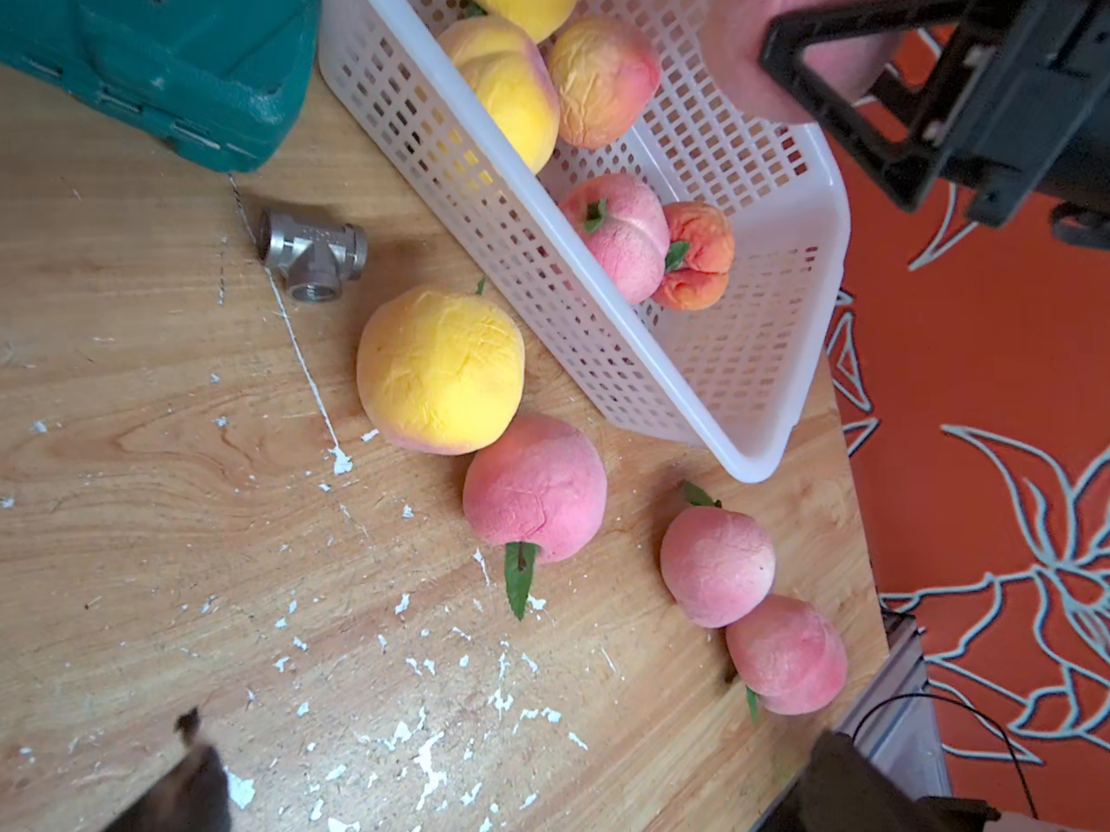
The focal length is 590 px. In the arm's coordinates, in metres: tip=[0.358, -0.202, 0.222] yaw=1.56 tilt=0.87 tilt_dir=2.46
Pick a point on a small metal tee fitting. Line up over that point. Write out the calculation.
Small metal tee fitting: at (311, 251)
Spot straight below the gripper: (217, 636)
Offset right in the picture ≈ 0.021 m
Offset up in the picture ≈ 0.161 m
Picture right, in the arm's axes = (cos(yaw), sin(yaw)) = (cos(1.56), sin(1.56)) = (0.011, 1.000)
Picture up, in the arm's axes = (-sin(yaw), cos(yaw)) = (-1.000, 0.011)
Move = offset right × picture right + offset up × picture up = 0.021 × (0.011, 1.000) + 0.161 × (-1.000, 0.011) = (-0.161, 0.023) m
New position = tip + move = (0.358, -0.202) + (-0.161, 0.023) = (0.197, -0.179) m
Length of the move = √((-0.161)² + 0.023²) = 0.163 m
Lined up already (within 0.02 m)? 0.163 ≥ 0.02, so no
